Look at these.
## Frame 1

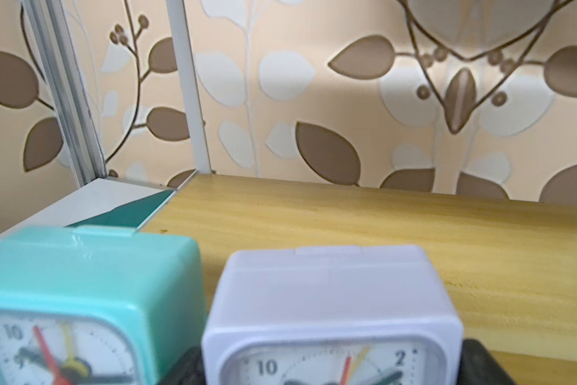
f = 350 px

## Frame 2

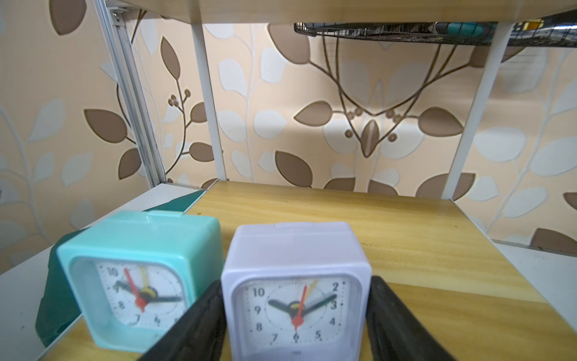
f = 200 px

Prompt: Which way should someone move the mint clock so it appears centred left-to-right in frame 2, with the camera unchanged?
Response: right

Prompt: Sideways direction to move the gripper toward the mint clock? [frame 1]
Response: left

